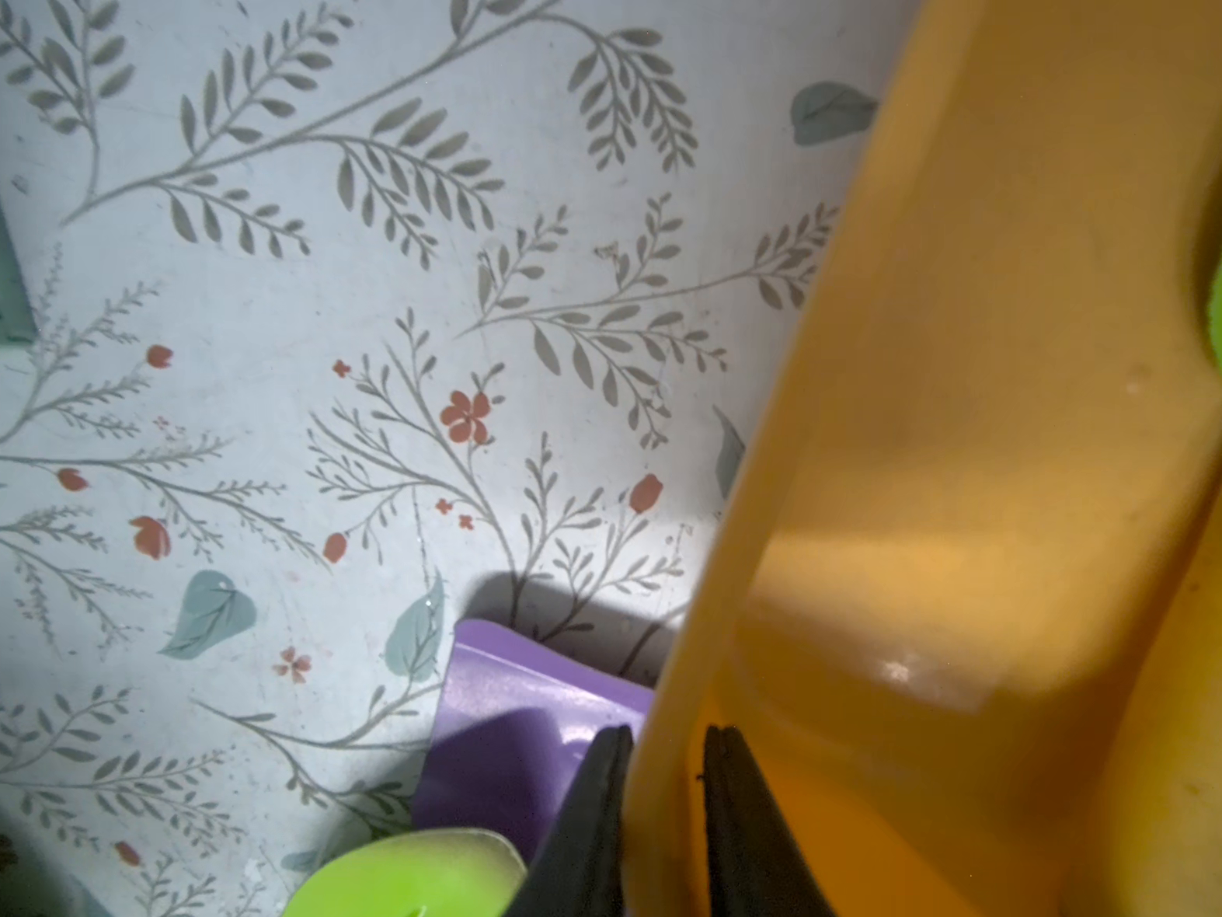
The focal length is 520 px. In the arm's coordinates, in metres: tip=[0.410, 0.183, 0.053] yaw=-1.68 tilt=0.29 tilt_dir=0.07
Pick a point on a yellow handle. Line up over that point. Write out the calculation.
Yellow handle: at (1181, 814)
Where the gripper would land: (686, 632)
Offset right in the image ~ 0.103 m
Offset up in the image ~ -0.020 m
Image right, in the arm's axes = (cos(yaw), sin(yaw)) = (cos(-1.68), sin(-1.68)) = (-0.109, -0.994)
Image up, in the arm's axes = (-sin(yaw), cos(yaw)) = (0.994, -0.109)
Move = offset right * image right + offset up * image up = 0.103 * (-0.109, -0.994) + (-0.020) * (0.994, -0.109) = (-0.031, -0.100) m
Goal = tip + move = (0.410, 0.183) + (-0.031, -0.100) = (0.379, 0.083) m
Distance to move = sqrt((-0.031)**2 + (-0.100)**2) = 0.105 m
Lined up already (within 0.02 m)? 0.105 >= 0.02, so no
